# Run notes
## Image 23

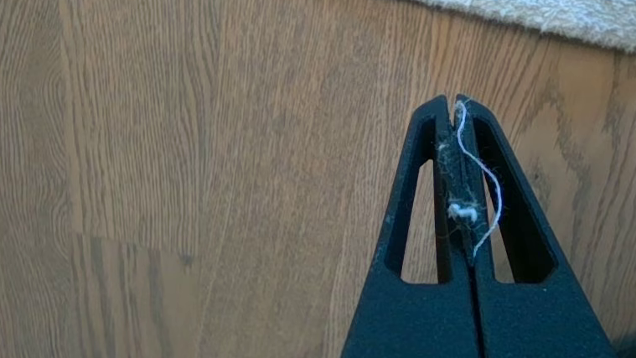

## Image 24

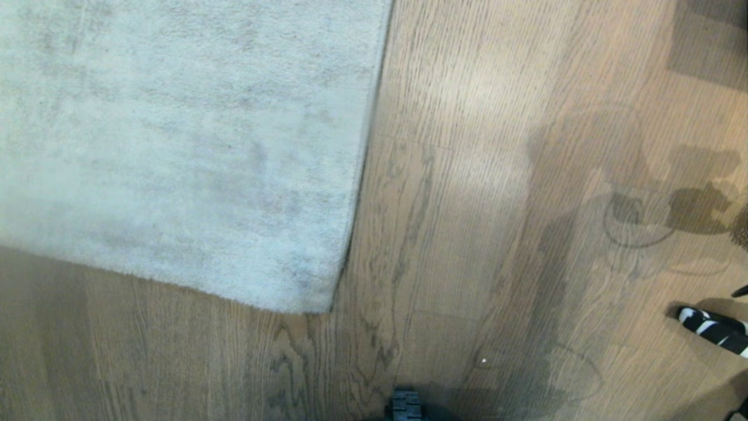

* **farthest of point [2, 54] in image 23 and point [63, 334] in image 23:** point [63, 334] in image 23
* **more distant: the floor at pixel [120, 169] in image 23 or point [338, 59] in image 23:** the floor at pixel [120, 169] in image 23
